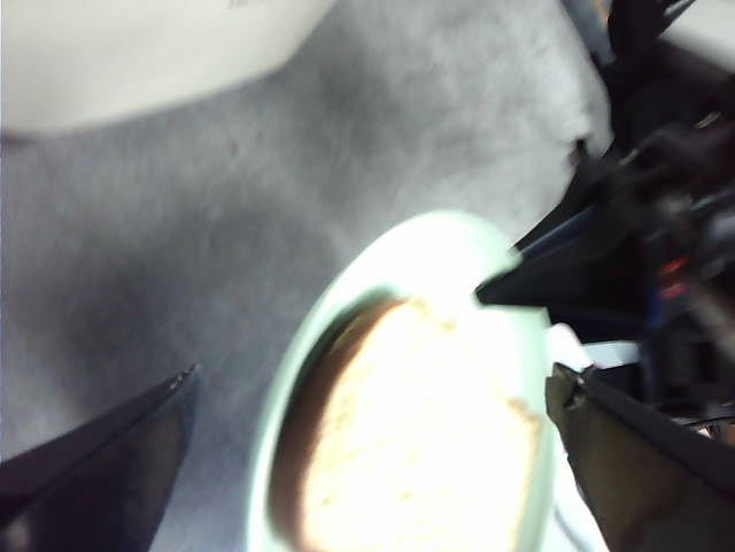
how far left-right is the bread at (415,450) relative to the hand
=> 1.2 centimetres to the right.
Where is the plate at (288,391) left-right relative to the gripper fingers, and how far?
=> 2.4 centimetres to the left.
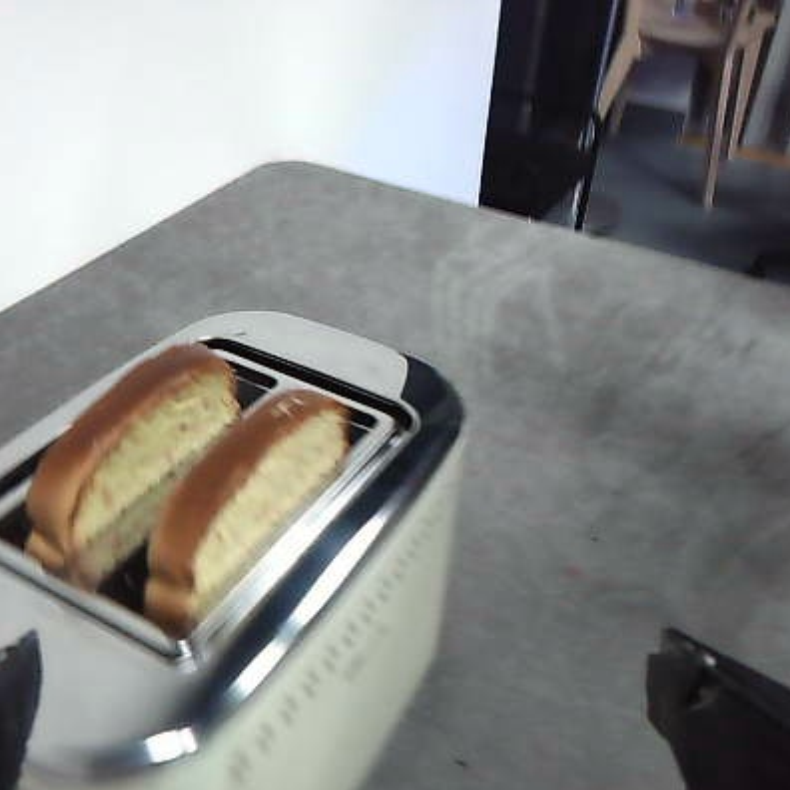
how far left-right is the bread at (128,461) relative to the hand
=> 8.2 centimetres to the left.
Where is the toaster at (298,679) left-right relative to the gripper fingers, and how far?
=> 1.8 centimetres to the left.
